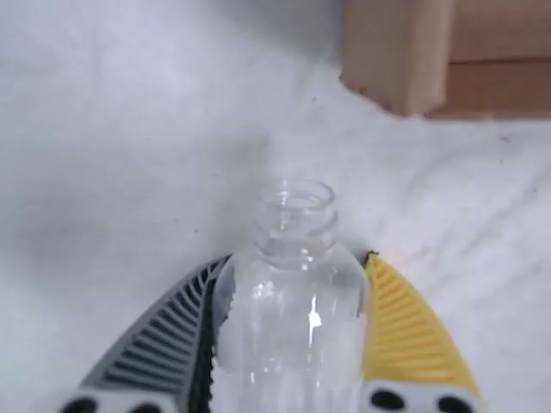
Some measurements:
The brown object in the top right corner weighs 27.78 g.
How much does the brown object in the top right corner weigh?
27.78 g
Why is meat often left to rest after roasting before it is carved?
Resting helps the meat keep more of its juices when it is cut.
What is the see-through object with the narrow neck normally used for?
Holding liquids
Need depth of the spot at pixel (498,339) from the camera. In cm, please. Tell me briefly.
The spot at pixel (498,339) lies at roughly 13.7 cm from the camera.
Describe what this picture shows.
A clear, uncapped bottle sits between a dark ridged gripper finger and a yellow one, above a whitish surface with a brown box-like object at the top right.
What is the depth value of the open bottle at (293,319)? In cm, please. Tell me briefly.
The open bottle at (293,319) sits 12.3 cm from the camera.
